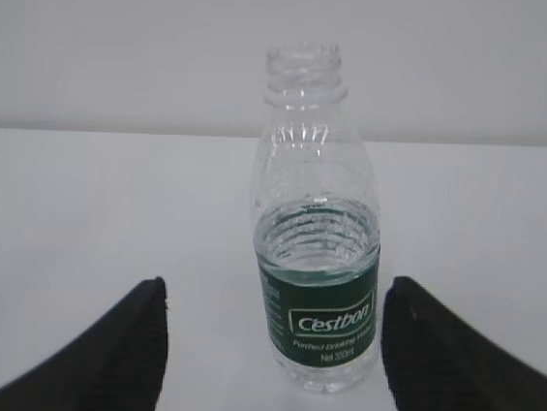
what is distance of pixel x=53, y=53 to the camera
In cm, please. 55.2
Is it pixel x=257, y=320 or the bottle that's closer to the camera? bottle
